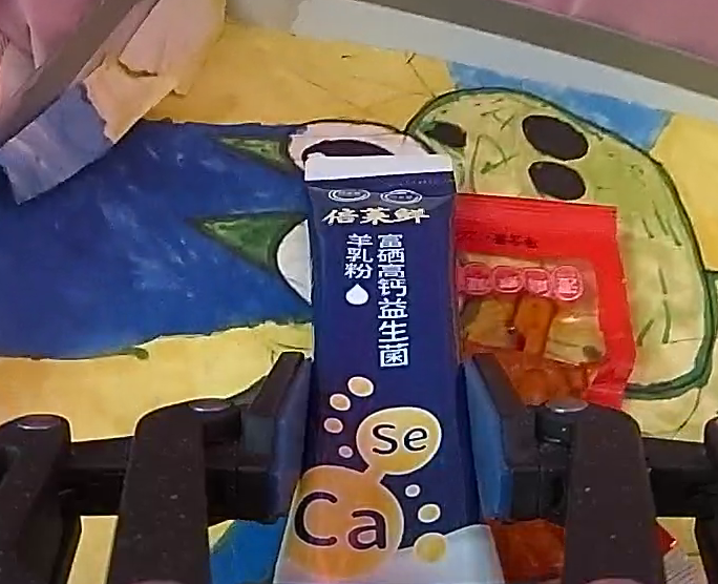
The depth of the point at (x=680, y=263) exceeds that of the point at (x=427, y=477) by 10.5 cm.
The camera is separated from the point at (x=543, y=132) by 27.0 cm.
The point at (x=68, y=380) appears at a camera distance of 17.5 cm.
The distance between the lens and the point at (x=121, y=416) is 17.4 cm.
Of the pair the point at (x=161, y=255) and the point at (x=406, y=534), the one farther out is the point at (x=161, y=255).
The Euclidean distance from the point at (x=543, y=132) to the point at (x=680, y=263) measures 6.9 cm.
